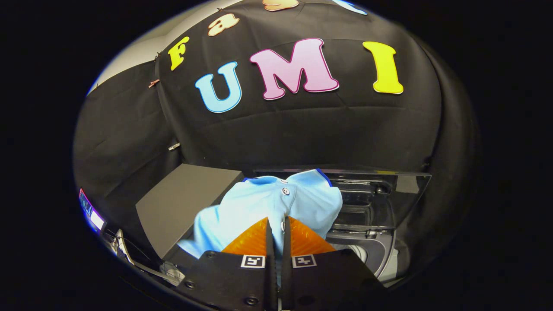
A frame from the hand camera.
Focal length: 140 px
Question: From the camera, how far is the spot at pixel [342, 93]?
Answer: About 0.560 m.

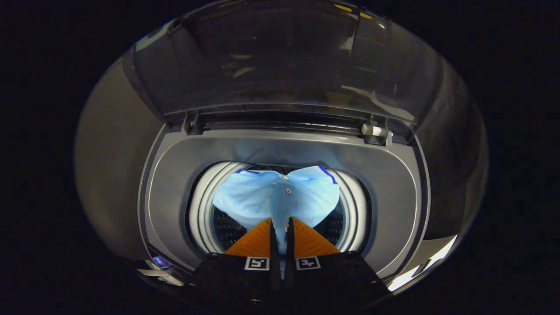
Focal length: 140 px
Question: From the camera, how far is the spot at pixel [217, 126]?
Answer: About 0.146 m.

